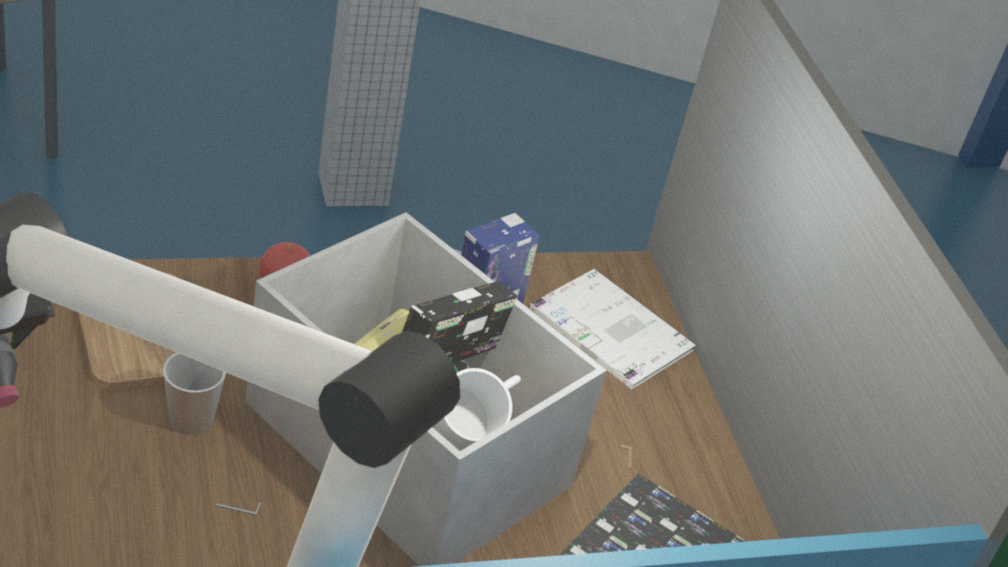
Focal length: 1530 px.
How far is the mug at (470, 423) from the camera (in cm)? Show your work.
Real span: about 10.2 cm
Endpoints: (458, 450), (493, 374)
Span in the image = sqrt((493 - 458)^2 + (450 - 374)^2) = 84 px
Distance = focal length * real span / span in the image = 1530 * 10.2 / 84 = 185.8 cm
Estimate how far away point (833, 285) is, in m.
1.92
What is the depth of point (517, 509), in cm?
199.0
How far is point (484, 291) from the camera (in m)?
1.98
